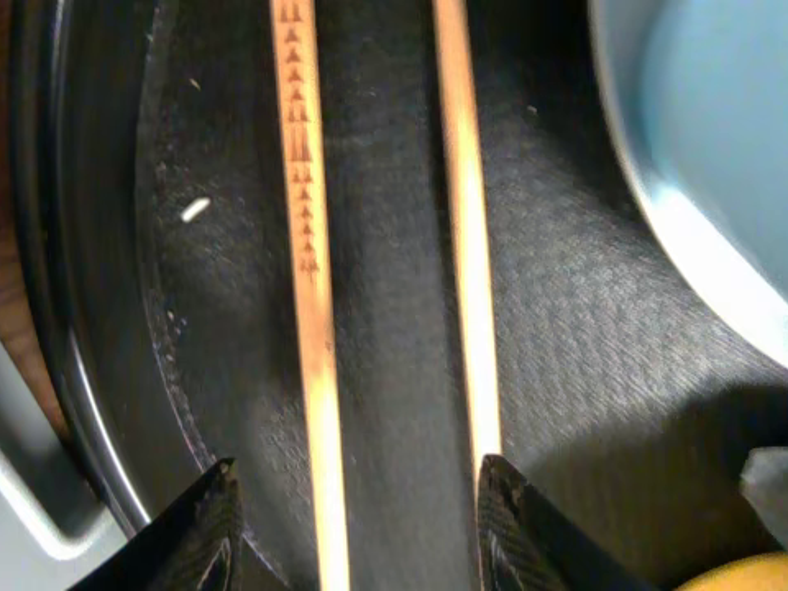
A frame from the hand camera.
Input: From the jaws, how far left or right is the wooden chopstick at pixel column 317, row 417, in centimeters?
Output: Left: 1.0 cm.
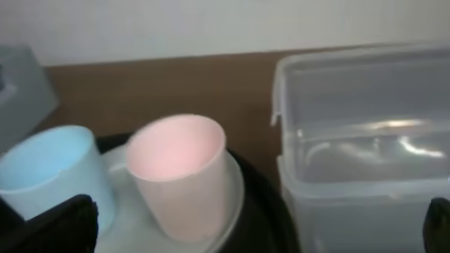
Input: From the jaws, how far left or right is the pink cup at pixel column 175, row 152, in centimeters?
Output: Left: 7.4 cm.
